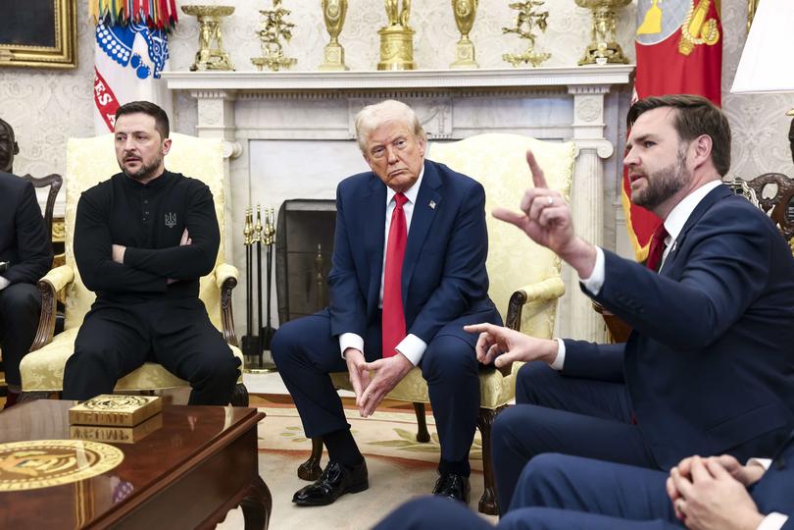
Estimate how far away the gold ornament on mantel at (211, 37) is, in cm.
525.0
